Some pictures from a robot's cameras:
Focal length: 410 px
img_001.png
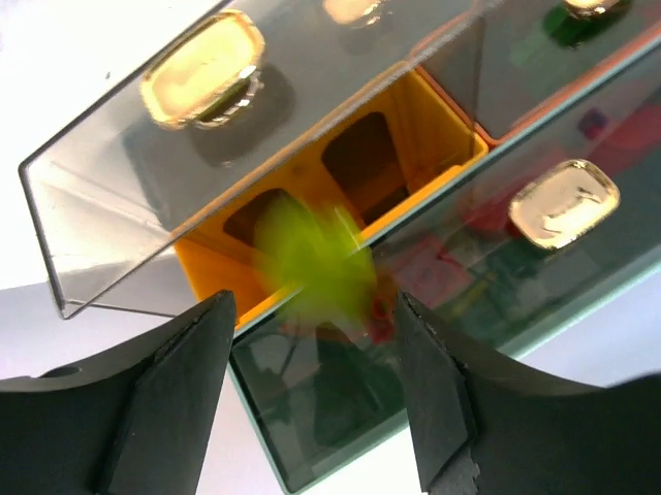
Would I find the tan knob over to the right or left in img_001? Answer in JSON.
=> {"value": "left"}
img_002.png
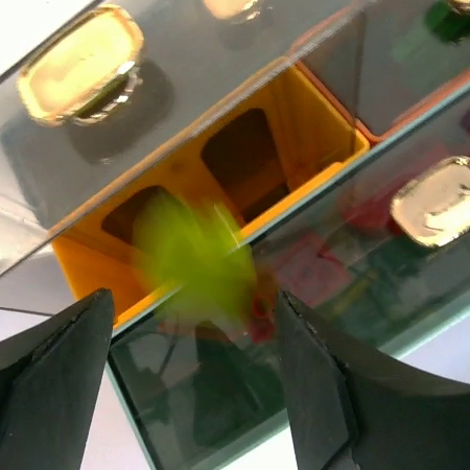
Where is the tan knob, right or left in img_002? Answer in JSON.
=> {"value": "left"}
